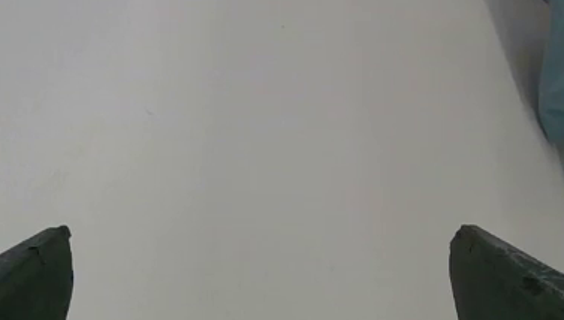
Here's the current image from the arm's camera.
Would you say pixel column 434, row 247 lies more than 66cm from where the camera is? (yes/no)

no

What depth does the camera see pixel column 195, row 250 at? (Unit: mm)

358

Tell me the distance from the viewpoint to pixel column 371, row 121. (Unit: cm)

50.9

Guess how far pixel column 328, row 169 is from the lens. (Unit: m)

0.454

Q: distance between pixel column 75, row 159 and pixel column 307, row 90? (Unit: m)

0.195

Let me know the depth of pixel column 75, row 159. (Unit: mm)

330

